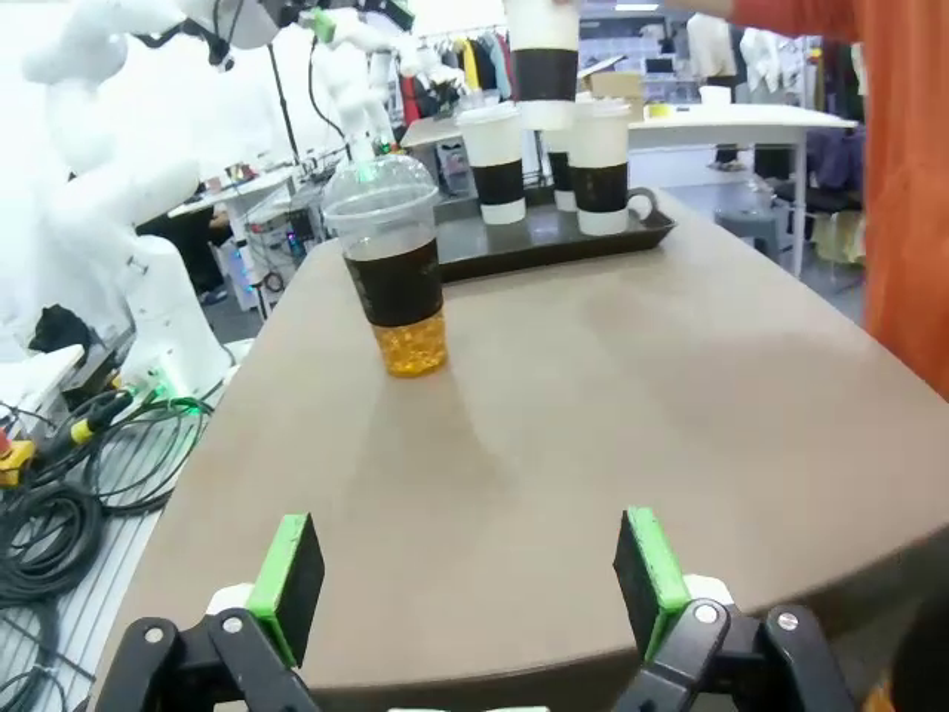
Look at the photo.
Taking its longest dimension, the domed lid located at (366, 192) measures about 0.08 meters.
